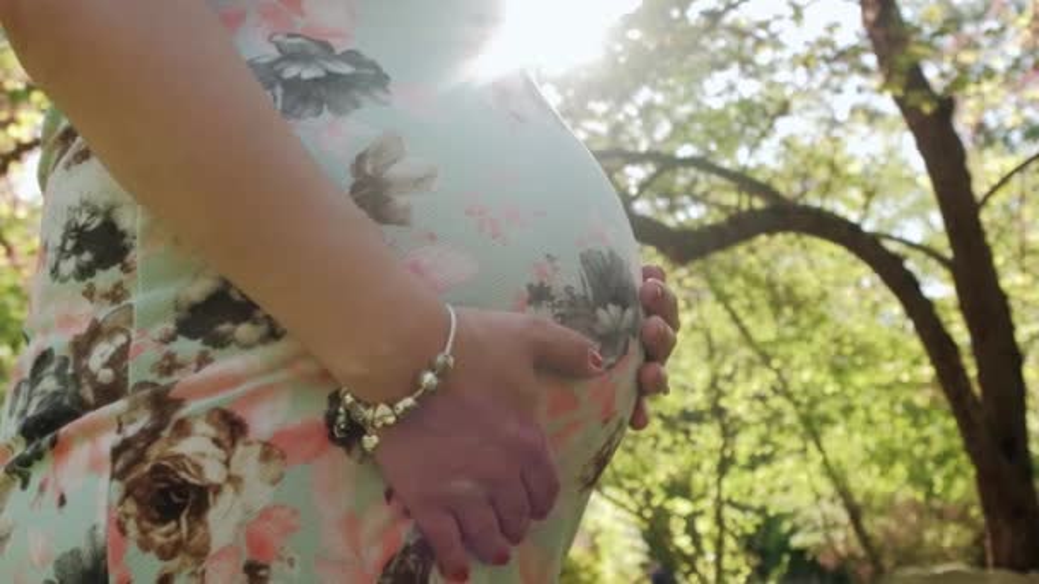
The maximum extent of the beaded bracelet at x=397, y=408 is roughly 68 mm.
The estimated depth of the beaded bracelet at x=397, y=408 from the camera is 730 mm.
